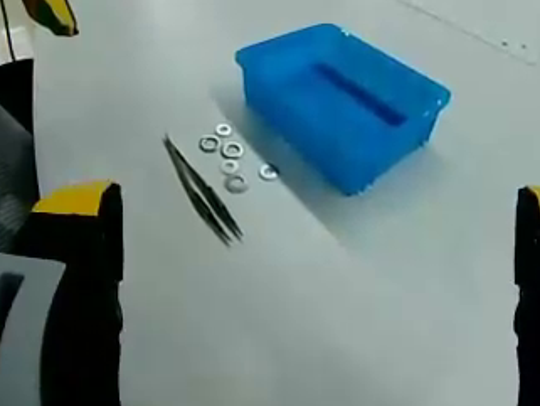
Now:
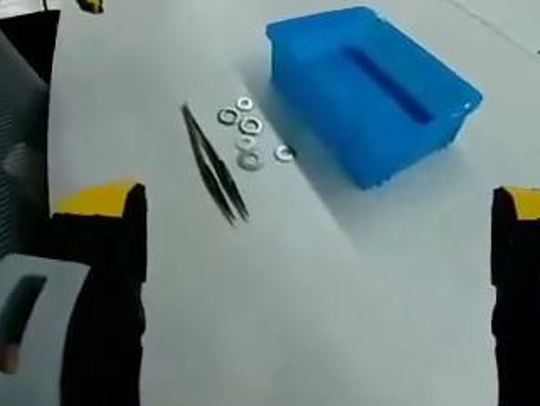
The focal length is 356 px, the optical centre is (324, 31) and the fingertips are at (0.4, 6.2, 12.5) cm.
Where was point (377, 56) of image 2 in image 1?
[345, 69]
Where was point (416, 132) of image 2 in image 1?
[391, 135]
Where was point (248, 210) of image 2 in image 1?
[241, 230]
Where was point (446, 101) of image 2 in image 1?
[416, 102]
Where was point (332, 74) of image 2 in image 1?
[304, 92]
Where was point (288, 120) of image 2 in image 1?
[267, 140]
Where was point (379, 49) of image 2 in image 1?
[346, 62]
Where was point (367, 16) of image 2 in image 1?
[331, 31]
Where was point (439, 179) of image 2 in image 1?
[417, 179]
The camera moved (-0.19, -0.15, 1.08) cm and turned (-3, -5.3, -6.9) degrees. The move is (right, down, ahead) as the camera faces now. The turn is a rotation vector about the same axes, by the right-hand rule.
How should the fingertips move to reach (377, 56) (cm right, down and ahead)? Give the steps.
Same point in image 1: (345, 69)
Lens distortion: small
With the camera's turn undone = (345, 69) rotated by (3, 5.3, 6.9) degrees = (374, 55)
Disparity in x = 374 − 377 = -3 px, too small to triangulate
Depth ≈ 36.9 cm
Right of the camera = (x − centre x) × depth ÷ focal length = (377 − 324) × 36.9 ÷ 356 = 5.5 cm
Down from the camera = (y − centre y) × depth ÷ focal length = (56 − 31) × 36.9 ÷ 356 = 2.6 cm
Offset = (right, down, depth) − fingertips = (5.5, 2.6, 36.9) − (0.4, 6.2, 12.5) = (5.1, -3.6, 24.4) cm
Would the fingertips close on that exact spot? no
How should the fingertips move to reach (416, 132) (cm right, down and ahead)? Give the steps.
Same point in image 1: (391, 135)
Lens distortion: small
With the camera's turn undone = (391, 135) rotated by (3, 5.3, 6.9) degrees = (412, 126)
Disparity in y = 126 − 132 = -6 px, too small to triangulate
Depth ≈ 22.7 cm
Right of the camera ≈ 6.2 cm
Down from the camera ≈ 6.8 cm
Offset = (right, down, depth) − fingertips = (6.2, 6.8, 22.7) − (0.4, 6.2, 12.5) = (5.8, 0.6, 10.2) cm
Would the fingertips close on that exact spot? no
